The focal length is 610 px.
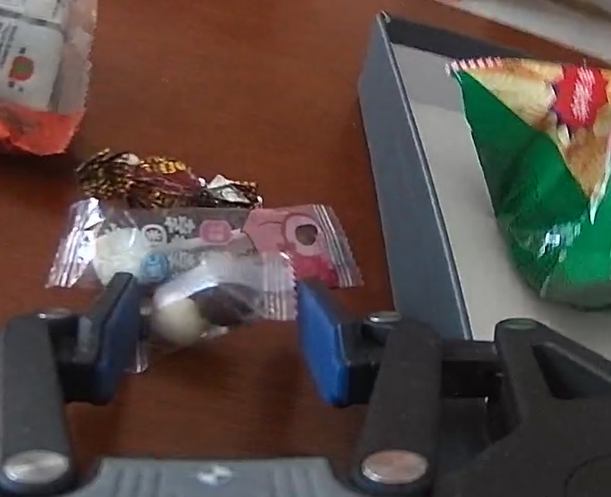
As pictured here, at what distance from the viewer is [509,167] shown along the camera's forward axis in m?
0.219

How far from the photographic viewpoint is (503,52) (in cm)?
28.9

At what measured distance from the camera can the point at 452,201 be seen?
247 mm

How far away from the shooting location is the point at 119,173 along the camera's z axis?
18.2 centimetres

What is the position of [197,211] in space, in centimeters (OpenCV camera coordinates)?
(-3.3, -1.1, 18.8)

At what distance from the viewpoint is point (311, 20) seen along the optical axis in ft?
1.121

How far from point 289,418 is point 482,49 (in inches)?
8.20

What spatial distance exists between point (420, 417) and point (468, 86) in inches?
6.45

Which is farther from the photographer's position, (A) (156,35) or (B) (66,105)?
(A) (156,35)

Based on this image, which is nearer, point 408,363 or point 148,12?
point 408,363

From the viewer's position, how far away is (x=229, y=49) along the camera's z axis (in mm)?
293

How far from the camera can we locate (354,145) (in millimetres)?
262

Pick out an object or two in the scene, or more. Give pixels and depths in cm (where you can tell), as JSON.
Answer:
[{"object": "clear candy packet", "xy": [198, 310]}, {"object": "grey tray", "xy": [414, 211], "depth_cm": 18.8}, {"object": "green snack bag", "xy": [602, 171], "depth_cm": 19.9}, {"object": "brown foil candy", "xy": [157, 177], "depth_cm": 19.1}, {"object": "pink candy packet", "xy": [207, 235], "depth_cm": 18.7}]

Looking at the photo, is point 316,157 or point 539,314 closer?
point 539,314

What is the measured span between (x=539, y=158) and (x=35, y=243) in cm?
17.3

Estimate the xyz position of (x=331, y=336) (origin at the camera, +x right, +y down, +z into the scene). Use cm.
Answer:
(0.5, 1.5, 10.3)

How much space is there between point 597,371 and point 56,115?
7.70 inches

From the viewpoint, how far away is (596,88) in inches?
7.71
